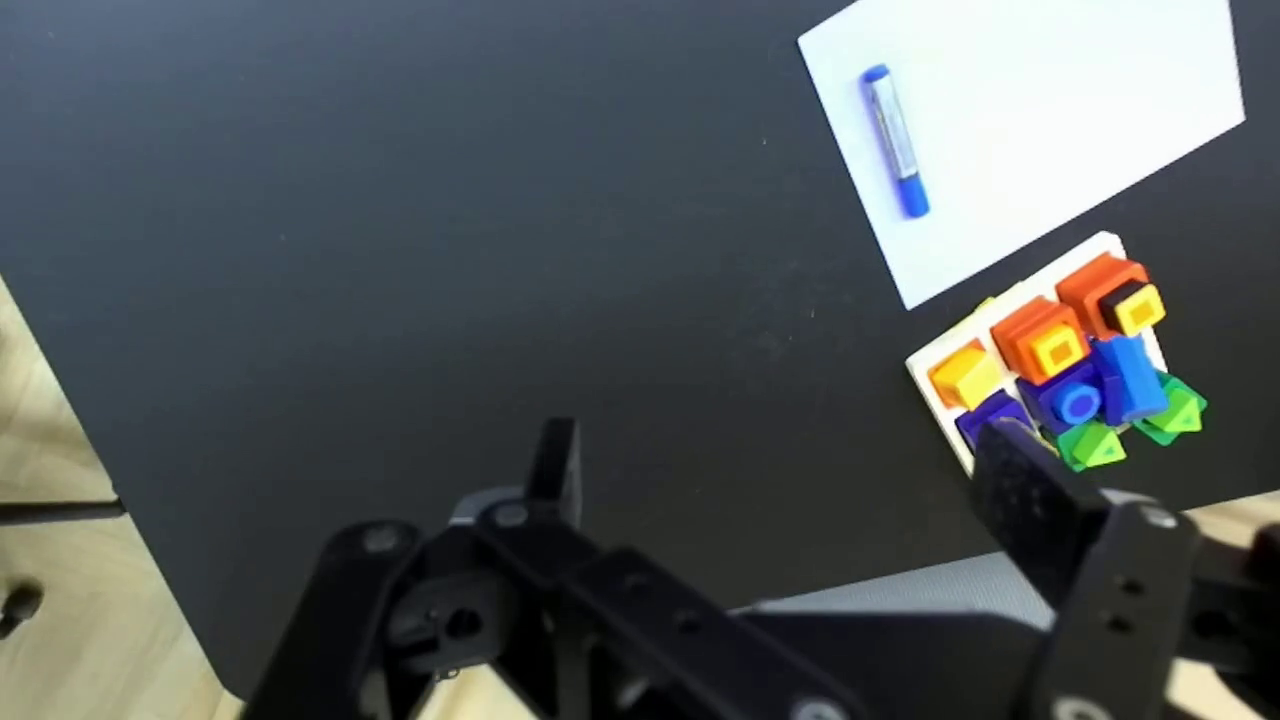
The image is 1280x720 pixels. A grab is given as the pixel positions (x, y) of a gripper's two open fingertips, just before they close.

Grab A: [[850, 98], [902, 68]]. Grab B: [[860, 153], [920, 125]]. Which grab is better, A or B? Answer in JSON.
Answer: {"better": "B", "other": "off_balance"}

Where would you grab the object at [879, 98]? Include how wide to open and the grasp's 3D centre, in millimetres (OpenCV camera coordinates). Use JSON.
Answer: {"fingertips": [[870, 154], [913, 132]], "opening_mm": 38, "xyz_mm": [200, -178, 593]}

